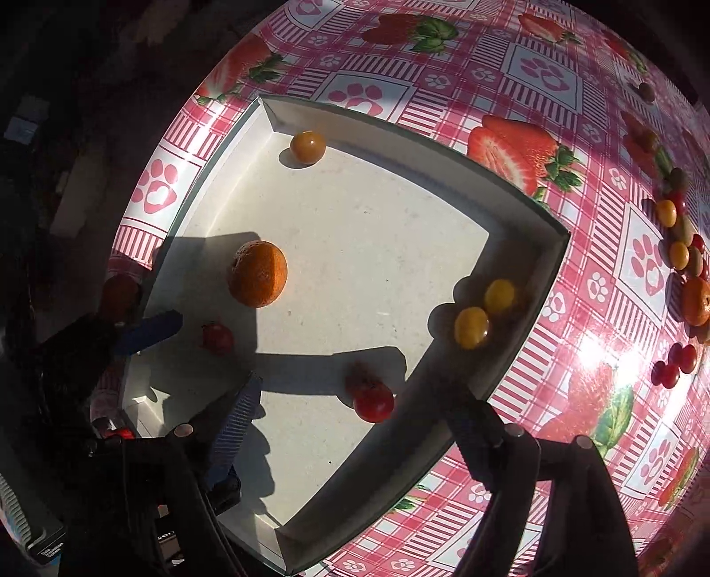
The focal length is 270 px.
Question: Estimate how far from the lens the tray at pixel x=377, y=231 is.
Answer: 0.153 m

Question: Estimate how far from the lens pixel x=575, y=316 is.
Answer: 0.123 m

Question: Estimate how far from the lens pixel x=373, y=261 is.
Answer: 0.153 m

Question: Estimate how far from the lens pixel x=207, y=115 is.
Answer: 0.167 m

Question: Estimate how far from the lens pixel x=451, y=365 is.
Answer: 0.140 m

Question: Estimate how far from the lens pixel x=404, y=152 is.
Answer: 0.137 m

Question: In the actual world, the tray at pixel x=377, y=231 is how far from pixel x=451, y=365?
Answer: 0.086 m

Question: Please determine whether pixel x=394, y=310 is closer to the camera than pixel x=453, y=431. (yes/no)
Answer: no

